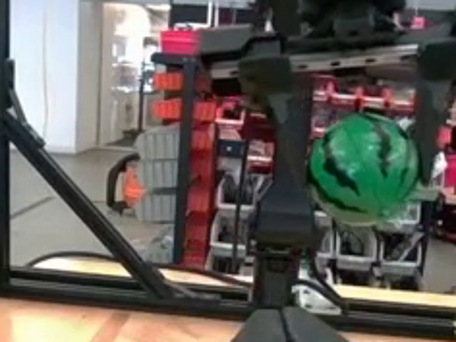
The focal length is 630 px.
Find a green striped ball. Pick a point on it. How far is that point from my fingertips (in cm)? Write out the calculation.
Where the fingertips would meet: pixel (277, 334), depth ≈ 10.9 cm
Green striped ball: pixel (362, 157), depth ≈ 32.2 cm
Forward = object depth - fingertip depth = 32.2 - 10.9 = 21.3 cm
Right of the fingertips ≈ 6.4 cm
Down from the fingertips ≈ -5.4 cm
Distance = √(forward² + right² + down²) = √(21.3² + 6.4² + (-5.4)²) = 22.9 cm
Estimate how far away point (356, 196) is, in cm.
32.5
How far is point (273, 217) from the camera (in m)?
0.730
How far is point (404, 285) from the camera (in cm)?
242.7
